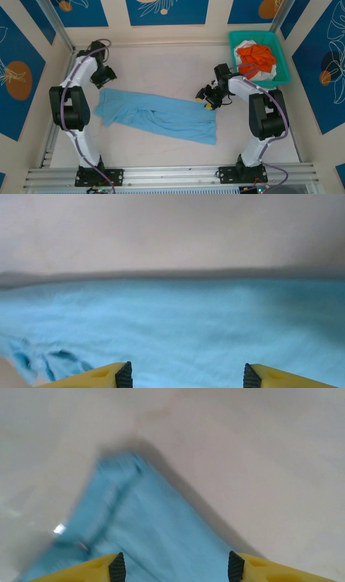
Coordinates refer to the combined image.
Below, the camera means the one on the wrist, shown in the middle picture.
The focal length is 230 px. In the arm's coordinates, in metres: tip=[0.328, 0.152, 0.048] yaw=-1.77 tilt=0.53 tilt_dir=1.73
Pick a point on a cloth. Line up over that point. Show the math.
Cloth: at (186, 327)
Going straight down, the gripper lands at: (222, 318)
Offset right in the image ≈ -0.022 m
Offset up in the image ≈ -0.019 m
Image right, in the arm's axes = (cos(yaw), sin(yaw)) = (cos(-1.77), sin(-1.77)) = (-0.198, -0.980)
Image up, in the arm's axes = (-sin(yaw), cos(yaw)) = (0.980, -0.198)
Move = offset right × image right + offset up × image up = -0.022 × (-0.198, -0.980) + (-0.019) × (0.980, -0.198) = (-0.014, 0.025) m
New position = tip + move = (0.328, 0.152) + (-0.014, 0.025) = (0.314, 0.177) m
Distance to move = √((-0.014)² + 0.025²) = 0.029 m
Lined up before moving (within 0.02 m)? 0.029 ≥ 0.02, so no
